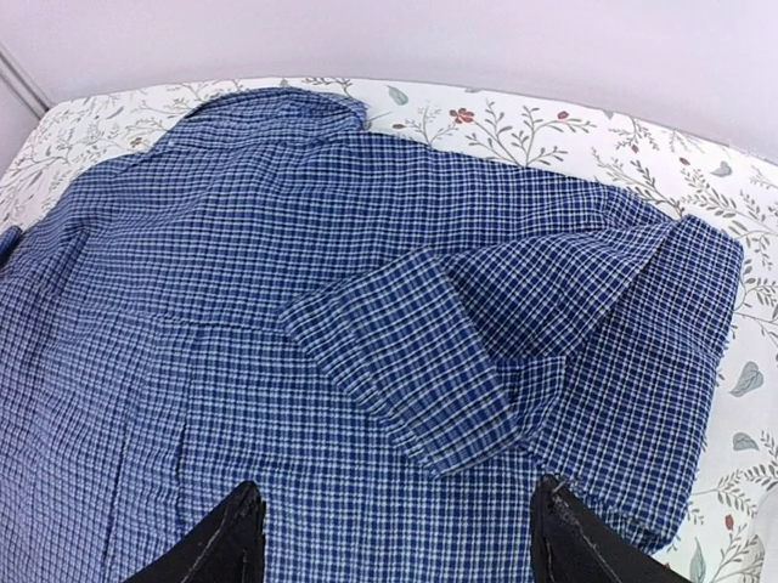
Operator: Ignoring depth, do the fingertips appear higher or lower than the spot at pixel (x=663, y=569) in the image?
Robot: In the image, the fingertips appear higher than the spot at pixel (x=663, y=569).
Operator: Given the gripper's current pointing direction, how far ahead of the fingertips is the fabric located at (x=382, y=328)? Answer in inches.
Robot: Approx. 4.2 inches.
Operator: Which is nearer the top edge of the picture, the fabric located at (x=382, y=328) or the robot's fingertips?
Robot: The fabric located at (x=382, y=328) is nearer the top of the picture than the robot's fingertips.
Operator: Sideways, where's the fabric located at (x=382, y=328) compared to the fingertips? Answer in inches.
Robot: Probably 0.2 inches to the left.
